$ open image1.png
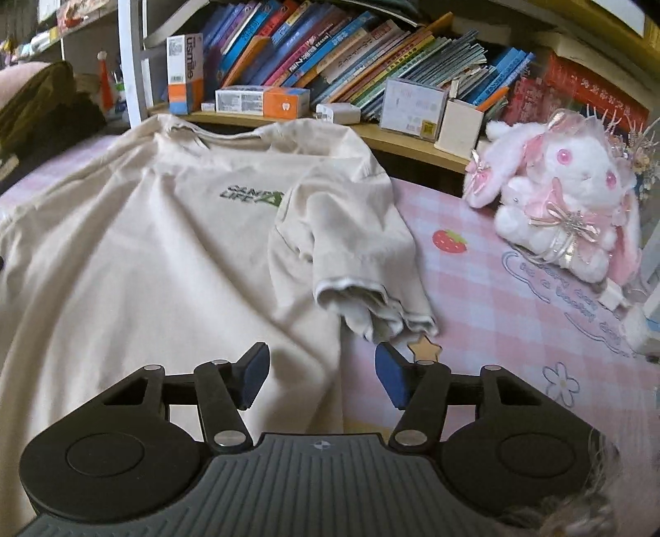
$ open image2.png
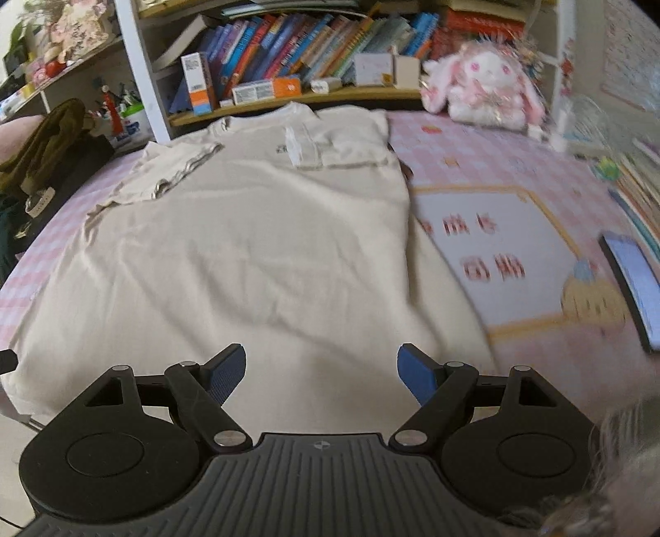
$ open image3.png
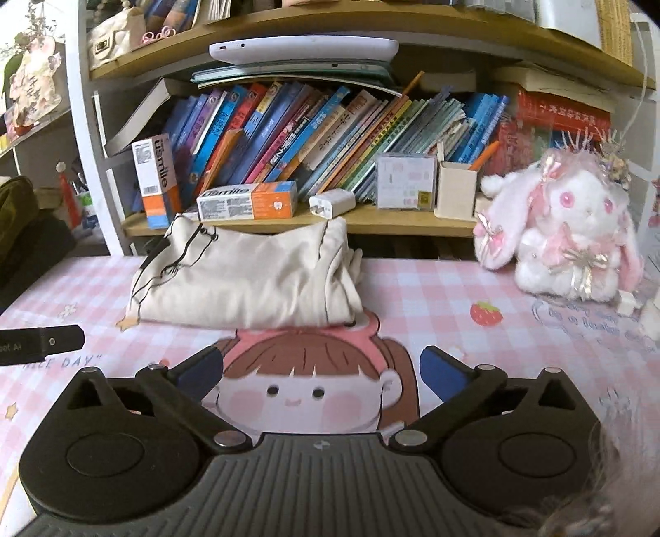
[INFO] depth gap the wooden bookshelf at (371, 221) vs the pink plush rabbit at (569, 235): 15 centimetres
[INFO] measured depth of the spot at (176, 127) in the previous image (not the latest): 61 centimetres
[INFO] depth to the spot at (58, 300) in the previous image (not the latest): 27 centimetres
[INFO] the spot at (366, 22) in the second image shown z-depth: 49 centimetres
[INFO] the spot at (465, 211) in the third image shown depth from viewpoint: 39 centimetres
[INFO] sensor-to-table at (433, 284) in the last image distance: 34 centimetres
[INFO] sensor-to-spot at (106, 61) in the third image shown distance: 30 centimetres
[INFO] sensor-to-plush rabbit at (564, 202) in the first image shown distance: 23 centimetres
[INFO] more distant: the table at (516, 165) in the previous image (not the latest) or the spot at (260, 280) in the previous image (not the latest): The table at (516, 165) in the previous image (not the latest)
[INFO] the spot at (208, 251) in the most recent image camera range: 36 centimetres
